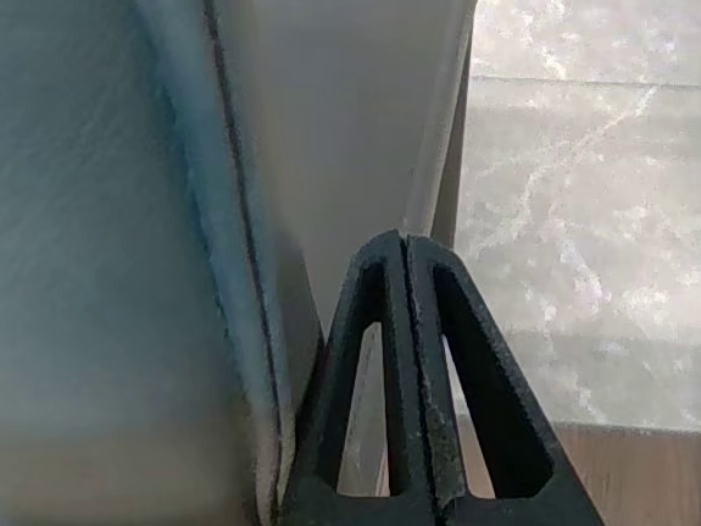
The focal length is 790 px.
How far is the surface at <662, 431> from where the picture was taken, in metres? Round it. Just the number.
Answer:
0.82
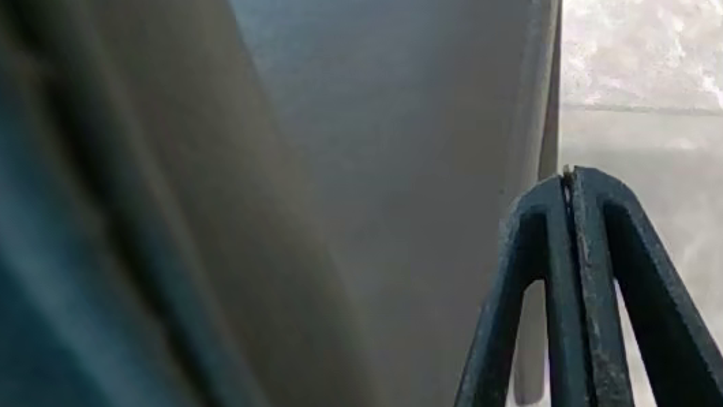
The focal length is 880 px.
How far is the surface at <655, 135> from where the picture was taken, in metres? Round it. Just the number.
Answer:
1.03
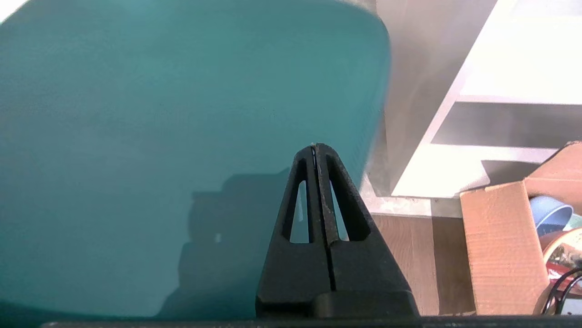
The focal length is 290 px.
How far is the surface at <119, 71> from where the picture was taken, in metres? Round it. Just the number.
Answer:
0.24
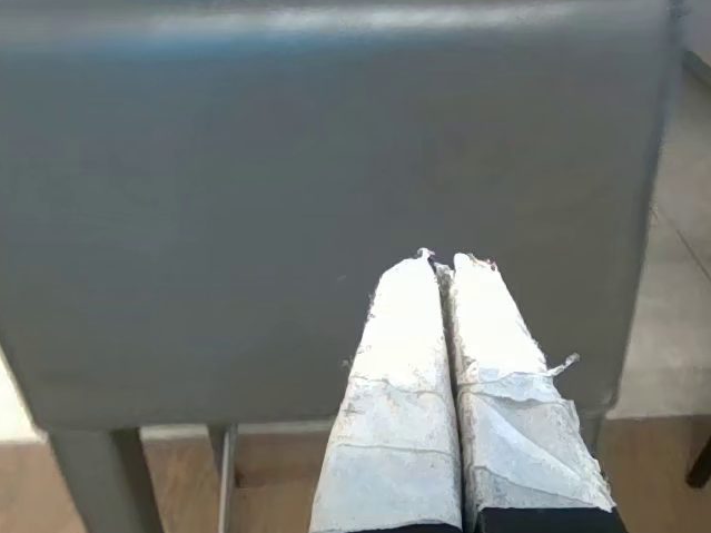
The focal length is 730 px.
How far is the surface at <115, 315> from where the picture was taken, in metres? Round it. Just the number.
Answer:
0.41
